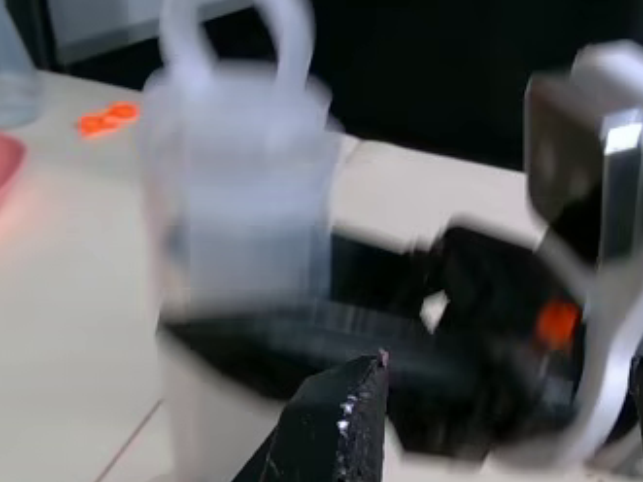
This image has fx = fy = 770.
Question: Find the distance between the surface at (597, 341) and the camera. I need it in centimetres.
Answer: 18.6 centimetres

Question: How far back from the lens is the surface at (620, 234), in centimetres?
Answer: 17.4 centimetres

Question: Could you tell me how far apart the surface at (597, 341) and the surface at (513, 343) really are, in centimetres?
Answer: 2.1 centimetres

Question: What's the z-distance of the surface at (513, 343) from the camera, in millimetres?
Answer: 190 millimetres

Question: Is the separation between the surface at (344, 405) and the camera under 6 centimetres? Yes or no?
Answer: No

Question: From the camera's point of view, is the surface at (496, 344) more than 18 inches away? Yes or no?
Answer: No

